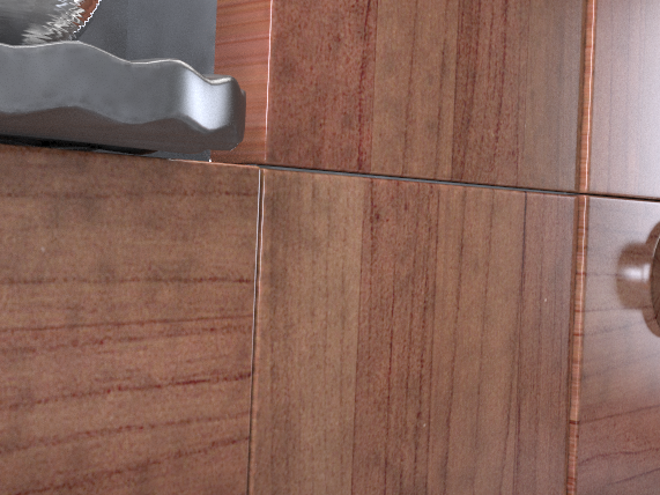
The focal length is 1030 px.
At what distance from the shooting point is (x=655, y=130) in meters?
0.81

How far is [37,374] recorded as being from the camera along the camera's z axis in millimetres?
407

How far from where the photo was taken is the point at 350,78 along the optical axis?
545 millimetres

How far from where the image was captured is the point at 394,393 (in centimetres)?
59

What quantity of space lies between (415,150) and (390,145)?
0.02 m

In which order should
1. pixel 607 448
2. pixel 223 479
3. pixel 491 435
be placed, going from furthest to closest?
pixel 607 448
pixel 491 435
pixel 223 479

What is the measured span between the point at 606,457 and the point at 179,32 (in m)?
0.45

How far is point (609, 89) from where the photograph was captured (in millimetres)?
754

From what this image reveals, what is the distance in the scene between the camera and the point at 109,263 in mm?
431

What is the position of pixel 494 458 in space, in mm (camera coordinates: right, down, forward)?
(103, 134, 669)

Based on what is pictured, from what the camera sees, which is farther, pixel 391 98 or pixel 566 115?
pixel 566 115

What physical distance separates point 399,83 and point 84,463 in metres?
0.27

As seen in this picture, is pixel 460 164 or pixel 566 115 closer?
pixel 460 164

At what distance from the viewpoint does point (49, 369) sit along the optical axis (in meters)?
0.41

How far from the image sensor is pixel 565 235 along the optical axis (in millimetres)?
725

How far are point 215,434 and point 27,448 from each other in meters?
0.10

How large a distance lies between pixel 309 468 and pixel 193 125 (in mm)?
260

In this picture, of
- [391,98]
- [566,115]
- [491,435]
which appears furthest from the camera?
[566,115]

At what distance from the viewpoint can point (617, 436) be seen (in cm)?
79

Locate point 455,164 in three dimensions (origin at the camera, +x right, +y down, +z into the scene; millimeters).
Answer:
(75, -50, 622)

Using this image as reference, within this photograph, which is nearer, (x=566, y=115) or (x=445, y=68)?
(x=445, y=68)

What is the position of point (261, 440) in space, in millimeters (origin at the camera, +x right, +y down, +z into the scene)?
(-34, 95, 508)

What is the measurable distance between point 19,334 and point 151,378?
7 centimetres
